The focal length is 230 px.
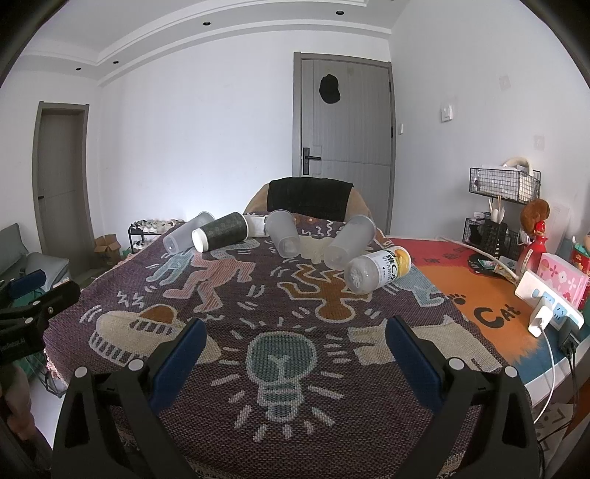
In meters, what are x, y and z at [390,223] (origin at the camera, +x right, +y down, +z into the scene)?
(0.873, -0.269, 1.932)

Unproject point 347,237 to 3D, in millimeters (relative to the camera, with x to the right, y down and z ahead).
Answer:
(113, -32, 478)

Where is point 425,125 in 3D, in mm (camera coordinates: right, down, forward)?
(855, -830, 1131)

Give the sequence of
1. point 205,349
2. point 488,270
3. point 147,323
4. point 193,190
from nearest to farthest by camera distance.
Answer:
point 205,349 < point 147,323 < point 488,270 < point 193,190

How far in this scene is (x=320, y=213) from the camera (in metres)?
0.810

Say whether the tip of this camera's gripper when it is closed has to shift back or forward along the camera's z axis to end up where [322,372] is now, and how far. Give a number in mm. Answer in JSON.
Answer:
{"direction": "forward", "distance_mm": 86}

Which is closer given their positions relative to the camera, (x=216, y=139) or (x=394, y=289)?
(x=394, y=289)

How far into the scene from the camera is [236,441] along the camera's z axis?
0.136 meters

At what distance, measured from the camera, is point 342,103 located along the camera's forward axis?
5.246 feet

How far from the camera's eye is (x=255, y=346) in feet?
0.828

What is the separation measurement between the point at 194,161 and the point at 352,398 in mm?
2140

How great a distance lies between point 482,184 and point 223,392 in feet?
2.936

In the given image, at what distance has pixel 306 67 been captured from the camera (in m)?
1.480

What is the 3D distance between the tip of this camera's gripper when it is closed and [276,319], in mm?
185

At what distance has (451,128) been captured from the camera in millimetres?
862

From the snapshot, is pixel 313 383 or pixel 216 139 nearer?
pixel 313 383

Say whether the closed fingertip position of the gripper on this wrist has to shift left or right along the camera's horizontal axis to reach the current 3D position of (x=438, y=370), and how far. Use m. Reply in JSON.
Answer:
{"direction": "right", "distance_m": 0.052}

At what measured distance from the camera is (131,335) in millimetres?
239

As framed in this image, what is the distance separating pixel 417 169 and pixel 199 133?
6.013 feet

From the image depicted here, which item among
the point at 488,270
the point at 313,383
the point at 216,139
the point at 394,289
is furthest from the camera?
the point at 216,139

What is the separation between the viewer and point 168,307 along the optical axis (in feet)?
1.023

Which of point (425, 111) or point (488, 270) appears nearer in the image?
point (488, 270)

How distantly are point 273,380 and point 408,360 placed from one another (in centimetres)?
16.6

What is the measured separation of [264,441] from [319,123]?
1991 millimetres

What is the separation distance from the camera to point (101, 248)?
194.4 cm

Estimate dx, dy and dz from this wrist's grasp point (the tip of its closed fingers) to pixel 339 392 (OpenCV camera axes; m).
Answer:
(0.043, 0.101, 0.060)

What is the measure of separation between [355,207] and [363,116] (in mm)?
1367
